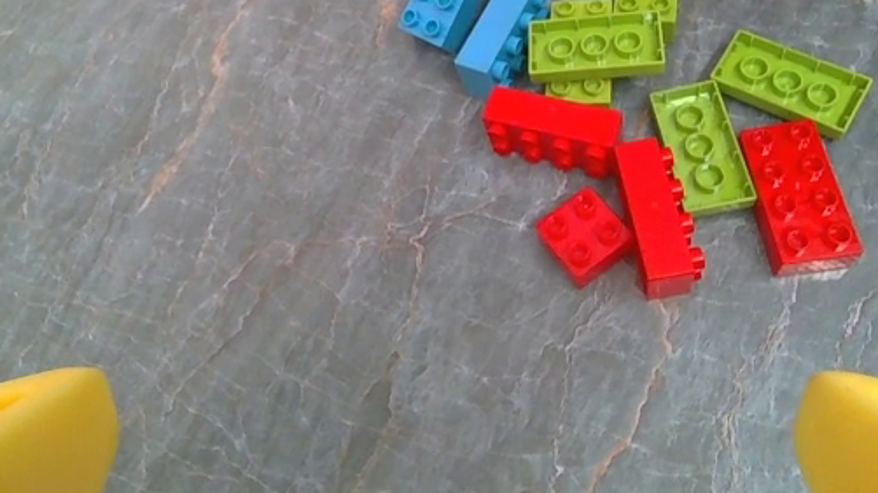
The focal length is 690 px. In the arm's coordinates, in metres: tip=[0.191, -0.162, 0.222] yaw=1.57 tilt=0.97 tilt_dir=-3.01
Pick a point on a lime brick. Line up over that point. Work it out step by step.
Lime brick: at (691, 118)
Spot straight below the gripper: (567, 481)
Offset right in the image ~ 0.074 m
Offset up in the image ~ 0.157 m
Image right, in the arm's axes = (cos(yaw), sin(yaw)) = (cos(1.57), sin(1.57)) = (0.001, 1.000)
Image up, in the arm's axes = (-sin(yaw), cos(yaw)) = (-1.000, 0.001)
Move = offset right * image right + offset up * image up = 0.074 * (0.001, 1.000) + 0.157 * (-1.000, 0.001) = (-0.157, 0.074) m
New position = tip + move = (0.191, -0.162) + (-0.157, 0.074) = (0.034, -0.088) m
Length of the move = sqrt((-0.157)**2 + 0.074**2) = 0.174 m
Lined up to begin with (within 0.02 m)? 0.174 >= 0.02, so no
